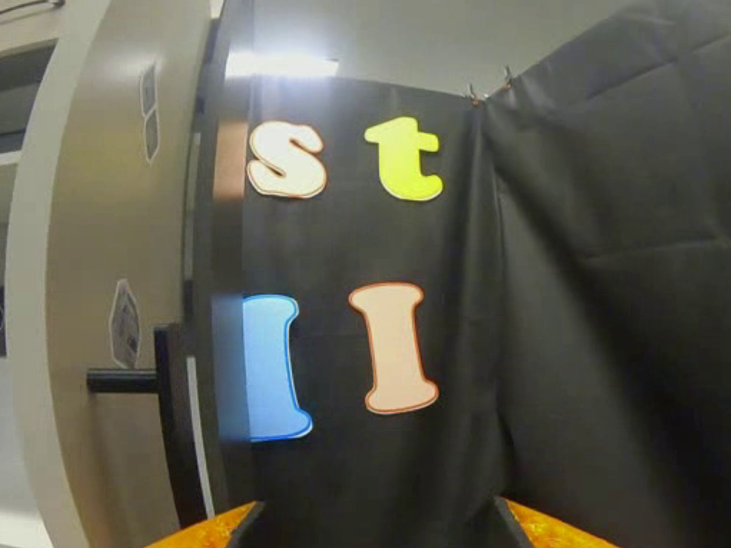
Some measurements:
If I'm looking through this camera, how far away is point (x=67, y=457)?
Roughly 4.1 in.
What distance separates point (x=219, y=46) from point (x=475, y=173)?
Roughly 34.8 in.
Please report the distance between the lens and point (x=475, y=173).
Roughly 44.8 in.
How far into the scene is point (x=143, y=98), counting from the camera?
Roughly 7.9 in.
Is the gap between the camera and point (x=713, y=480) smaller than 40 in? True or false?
True.
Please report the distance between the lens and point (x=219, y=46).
Roughly 14.1 in.
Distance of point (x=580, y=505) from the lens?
Roughly 28.0 in.
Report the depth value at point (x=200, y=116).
Roughly 14.0 in.
